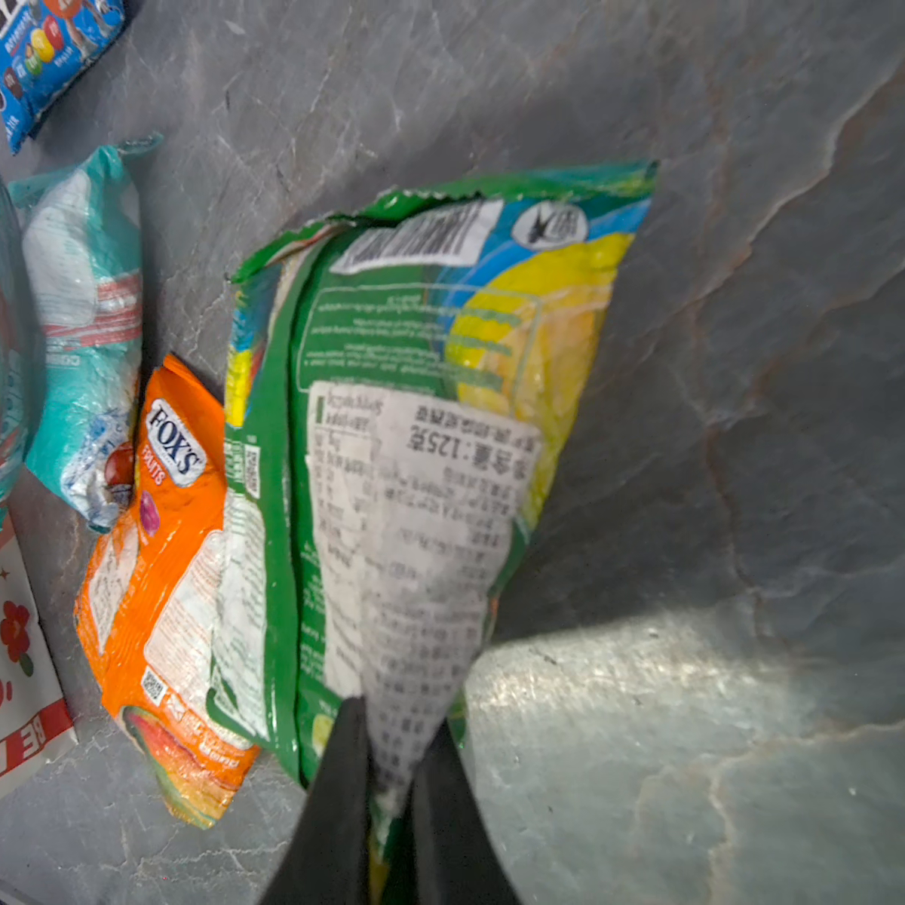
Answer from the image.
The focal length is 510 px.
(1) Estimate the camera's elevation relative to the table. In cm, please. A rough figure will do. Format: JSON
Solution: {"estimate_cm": 13}
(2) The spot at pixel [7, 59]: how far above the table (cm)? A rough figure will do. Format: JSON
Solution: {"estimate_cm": 2}
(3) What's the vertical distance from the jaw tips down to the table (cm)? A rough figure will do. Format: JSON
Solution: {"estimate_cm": 6}
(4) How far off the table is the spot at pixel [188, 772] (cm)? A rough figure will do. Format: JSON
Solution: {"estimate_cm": 3}
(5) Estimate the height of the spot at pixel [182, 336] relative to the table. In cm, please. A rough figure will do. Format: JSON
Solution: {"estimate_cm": 0}
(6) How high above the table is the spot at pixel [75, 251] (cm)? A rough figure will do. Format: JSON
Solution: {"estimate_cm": 3}
